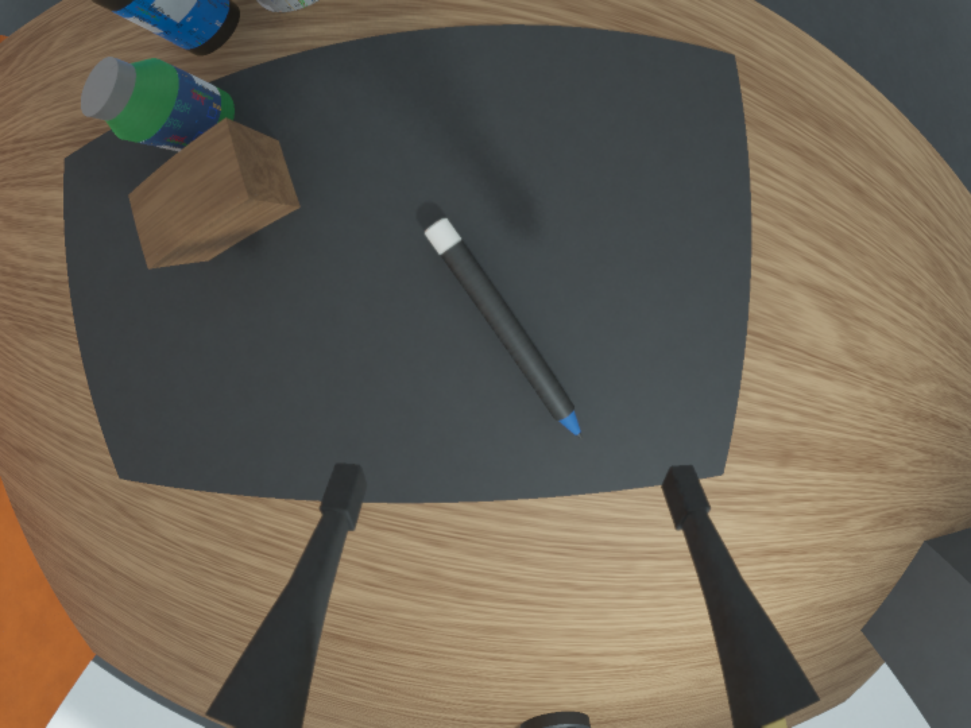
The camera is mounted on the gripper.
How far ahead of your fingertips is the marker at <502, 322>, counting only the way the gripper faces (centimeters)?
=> roughly 9.5 cm
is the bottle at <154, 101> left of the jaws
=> yes
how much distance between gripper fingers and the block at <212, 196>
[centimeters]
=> roughly 18.1 cm
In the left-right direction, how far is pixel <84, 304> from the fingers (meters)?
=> left 0.339 m
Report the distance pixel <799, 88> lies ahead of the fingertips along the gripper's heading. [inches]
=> roughly 6.6 in
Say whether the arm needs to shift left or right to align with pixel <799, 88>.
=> right
